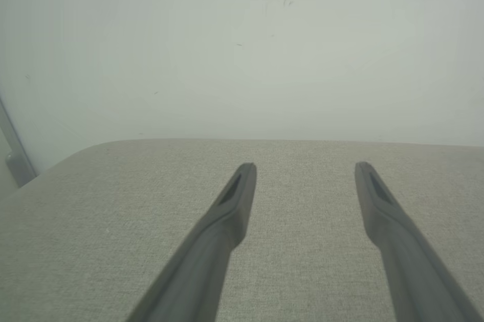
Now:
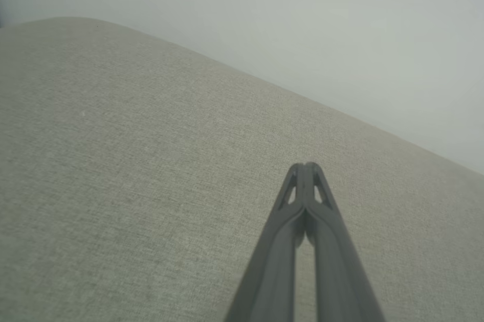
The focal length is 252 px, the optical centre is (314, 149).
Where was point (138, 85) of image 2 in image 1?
[148, 188]
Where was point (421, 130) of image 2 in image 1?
[425, 126]
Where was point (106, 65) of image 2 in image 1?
[119, 181]
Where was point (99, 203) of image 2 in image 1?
[133, 305]
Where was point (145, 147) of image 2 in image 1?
[162, 242]
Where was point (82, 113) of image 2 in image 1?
[107, 230]
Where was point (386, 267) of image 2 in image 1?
hidden
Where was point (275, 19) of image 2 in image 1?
[252, 84]
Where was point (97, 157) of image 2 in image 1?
[125, 265]
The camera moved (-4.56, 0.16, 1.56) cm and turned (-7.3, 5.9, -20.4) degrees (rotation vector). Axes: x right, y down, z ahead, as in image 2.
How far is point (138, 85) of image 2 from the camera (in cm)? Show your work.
Match in image 1: (148, 188)
Lens distortion: small
Without the rotation = (148, 188) rotated by (7.3, -5.9, 20.4) degrees = (110, 88)
Disparity in x = 110 - 138 = -28 px
Pixels from centre = 110 - 314 = -204 px
Depth = (focal length * move right - pixels from centre * move ahead) / disparity = (252 * (-4.56) - (-204) * 1.56) / (-28) = (-1149.12 - (-318.24)) / (-28) = -830.88 / (-28) = 29.7 cm
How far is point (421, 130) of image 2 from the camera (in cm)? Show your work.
Match in image 1: (425, 126)
Lens distortion: small
Without the rotation = (425, 126) rotated by (7.3, -5.9, 20.4) degrees = (403, 130)
Disparity in x = 403 - 421 = -18 px
Pixels from centre = 403 - 314 = 89 px
Depth = (focal length * move right - pixels from centre * move ahead) / disparity = (252 * (-4.56) - 89 * 1.56) / (-18) = (-1149.12 - 138.84) / (-18) = -1287.96 / (-18) = 71.6 cm
